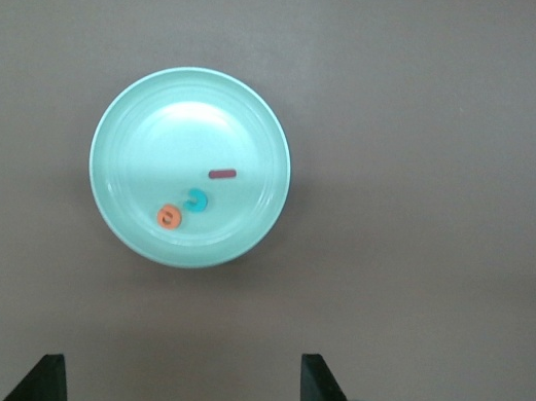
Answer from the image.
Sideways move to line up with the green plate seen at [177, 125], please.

Left 2.2 centimetres

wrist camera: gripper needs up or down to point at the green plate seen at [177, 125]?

Up

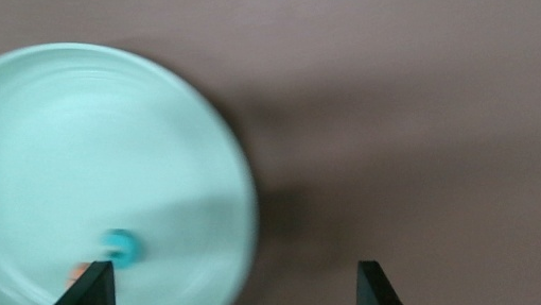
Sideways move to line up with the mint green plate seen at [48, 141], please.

Left 11.9 centimetres

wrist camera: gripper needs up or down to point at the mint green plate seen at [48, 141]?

Up

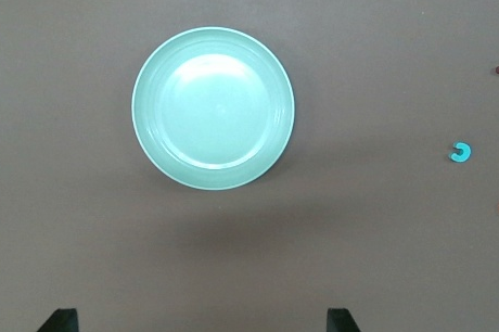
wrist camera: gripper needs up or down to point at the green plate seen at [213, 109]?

Up

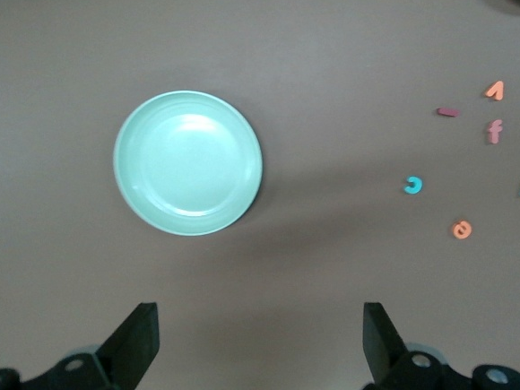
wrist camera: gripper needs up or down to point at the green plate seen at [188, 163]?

Up

